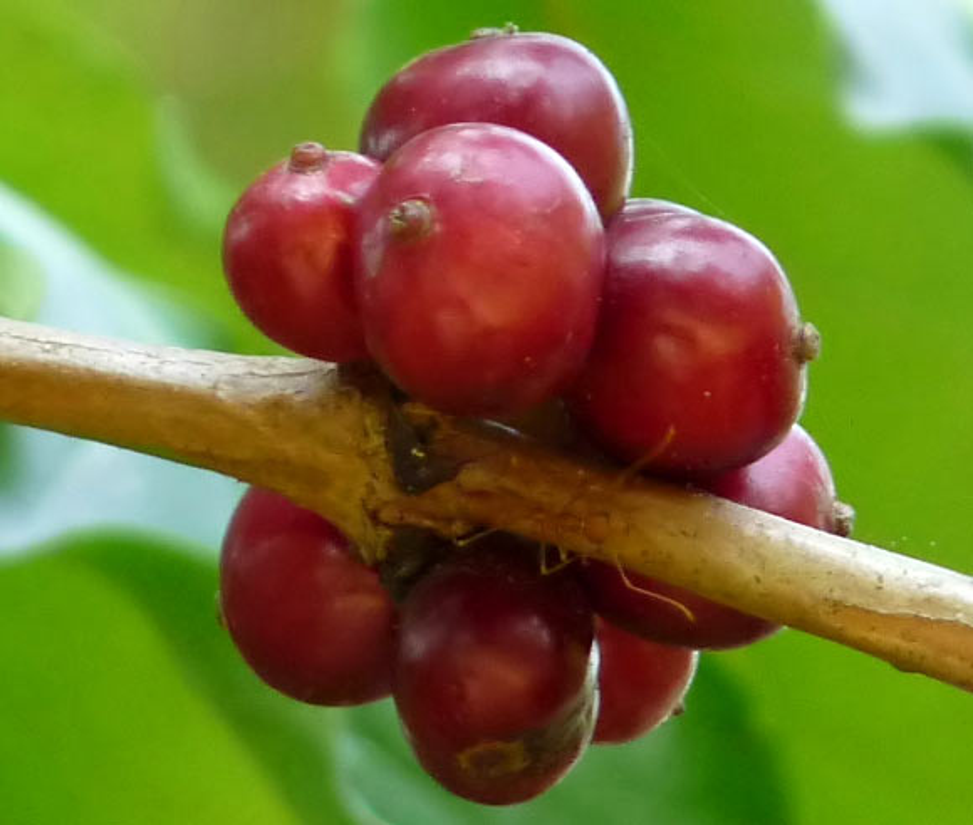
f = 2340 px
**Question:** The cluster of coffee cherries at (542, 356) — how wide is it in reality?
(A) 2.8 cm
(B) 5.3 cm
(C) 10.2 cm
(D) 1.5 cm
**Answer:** (A)

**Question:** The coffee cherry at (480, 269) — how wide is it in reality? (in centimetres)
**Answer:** 1.2 cm.

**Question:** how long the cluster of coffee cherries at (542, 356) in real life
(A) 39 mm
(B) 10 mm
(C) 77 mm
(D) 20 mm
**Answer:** (A)

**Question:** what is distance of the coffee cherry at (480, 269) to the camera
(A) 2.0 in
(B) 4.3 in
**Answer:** (B)

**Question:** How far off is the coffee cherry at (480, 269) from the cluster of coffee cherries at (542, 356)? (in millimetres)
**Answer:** 5 mm.

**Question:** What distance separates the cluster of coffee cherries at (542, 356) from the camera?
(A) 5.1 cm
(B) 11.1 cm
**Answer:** (B)

